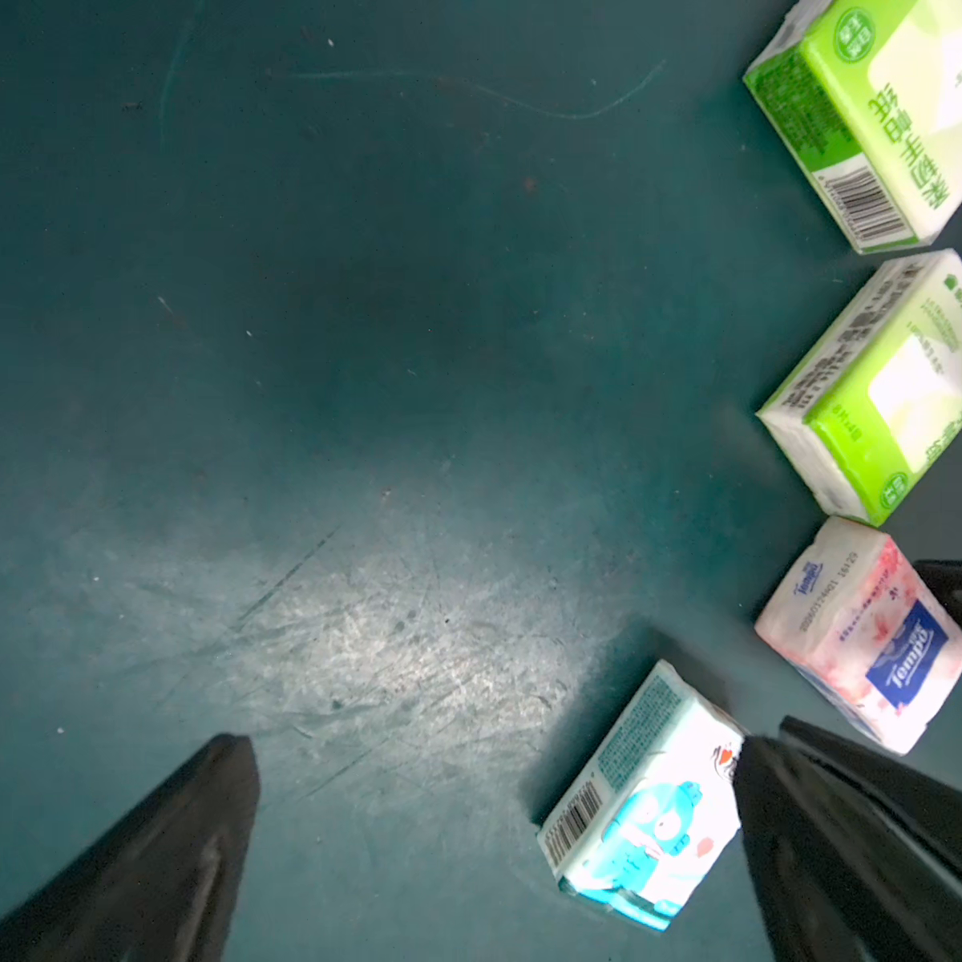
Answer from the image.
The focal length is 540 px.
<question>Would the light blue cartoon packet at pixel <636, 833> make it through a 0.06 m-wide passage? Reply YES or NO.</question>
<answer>NO</answer>
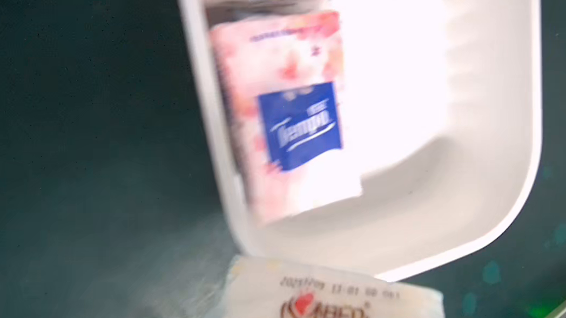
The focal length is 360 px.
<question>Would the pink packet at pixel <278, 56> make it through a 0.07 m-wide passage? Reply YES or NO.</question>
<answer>YES</answer>
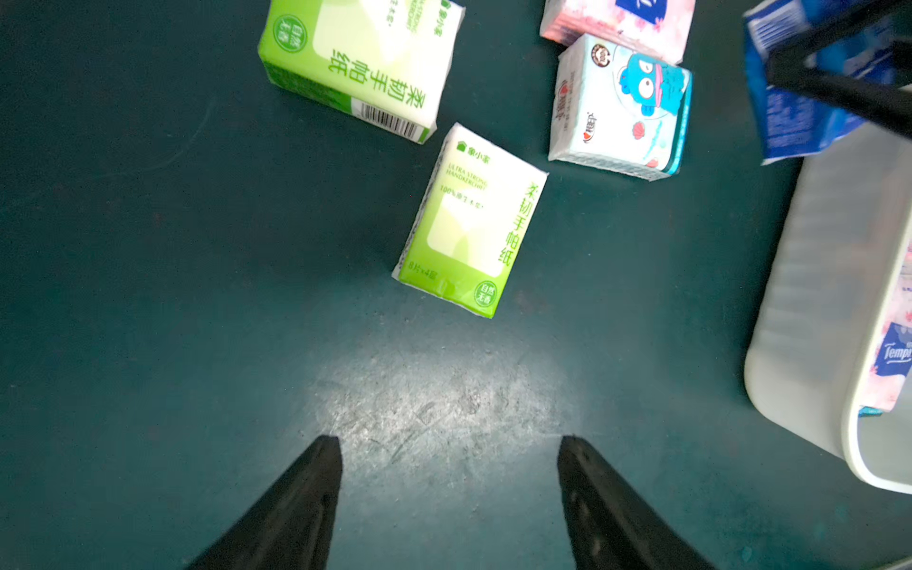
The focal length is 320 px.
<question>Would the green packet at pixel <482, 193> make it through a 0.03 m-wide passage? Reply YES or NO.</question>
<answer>NO</answer>
